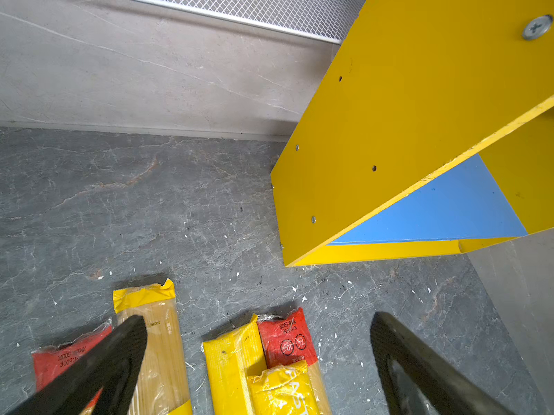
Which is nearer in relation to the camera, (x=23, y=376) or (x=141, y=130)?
(x=23, y=376)

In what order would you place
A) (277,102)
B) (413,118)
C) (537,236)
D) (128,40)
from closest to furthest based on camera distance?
1. (413,118)
2. (128,40)
3. (277,102)
4. (537,236)

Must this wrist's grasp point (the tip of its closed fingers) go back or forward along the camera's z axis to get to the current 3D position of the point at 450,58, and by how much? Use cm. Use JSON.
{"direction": "forward", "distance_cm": 8.0}

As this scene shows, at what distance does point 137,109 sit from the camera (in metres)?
0.45

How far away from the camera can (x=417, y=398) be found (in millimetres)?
85

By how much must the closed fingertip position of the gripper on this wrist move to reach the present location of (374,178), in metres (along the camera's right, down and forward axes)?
(0.107, -0.075, 0.151)

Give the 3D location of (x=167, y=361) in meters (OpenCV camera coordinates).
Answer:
(-0.151, 0.197, 0.317)

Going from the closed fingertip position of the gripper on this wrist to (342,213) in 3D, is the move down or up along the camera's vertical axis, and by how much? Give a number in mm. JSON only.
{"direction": "up", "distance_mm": 40}

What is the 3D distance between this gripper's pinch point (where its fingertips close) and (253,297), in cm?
33.9

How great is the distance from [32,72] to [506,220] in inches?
36.31

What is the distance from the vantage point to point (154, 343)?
31.5 centimetres

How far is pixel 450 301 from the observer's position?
1.879 feet

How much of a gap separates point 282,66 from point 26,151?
48.7cm

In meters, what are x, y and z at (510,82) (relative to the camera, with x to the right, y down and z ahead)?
(0.139, -0.070, 0.147)

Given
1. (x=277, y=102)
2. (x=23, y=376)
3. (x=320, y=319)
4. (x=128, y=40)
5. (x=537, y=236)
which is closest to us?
(x=23, y=376)

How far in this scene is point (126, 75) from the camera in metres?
0.39

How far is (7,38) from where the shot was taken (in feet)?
0.97

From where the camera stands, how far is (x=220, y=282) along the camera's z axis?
0.41m

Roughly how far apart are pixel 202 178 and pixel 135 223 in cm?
14.8

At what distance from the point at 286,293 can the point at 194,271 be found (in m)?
0.17

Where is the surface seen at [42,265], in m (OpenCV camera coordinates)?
(-0.349, 0.081, 0.324)

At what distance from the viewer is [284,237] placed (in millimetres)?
462

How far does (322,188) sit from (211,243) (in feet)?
0.74

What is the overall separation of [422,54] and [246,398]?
42.1 cm

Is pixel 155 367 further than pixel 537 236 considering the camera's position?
No

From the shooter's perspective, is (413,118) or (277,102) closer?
(413,118)

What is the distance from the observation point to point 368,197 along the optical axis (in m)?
0.26
